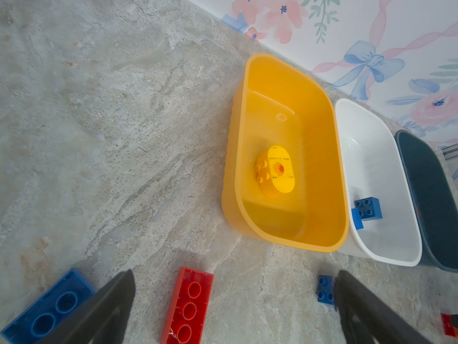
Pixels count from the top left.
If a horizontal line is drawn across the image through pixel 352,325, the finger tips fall above it.
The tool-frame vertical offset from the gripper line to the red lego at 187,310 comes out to 0.114 m down.
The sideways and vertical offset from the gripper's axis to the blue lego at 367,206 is 0.234 m right and 0.136 m down.
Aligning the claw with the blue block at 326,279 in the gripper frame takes 0.128 m right and 0.171 m down.
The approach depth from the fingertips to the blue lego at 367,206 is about 0.225 m.
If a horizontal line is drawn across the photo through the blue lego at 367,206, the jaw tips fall below it.
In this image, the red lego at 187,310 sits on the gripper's left.
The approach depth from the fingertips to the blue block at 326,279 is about 0.122 m.
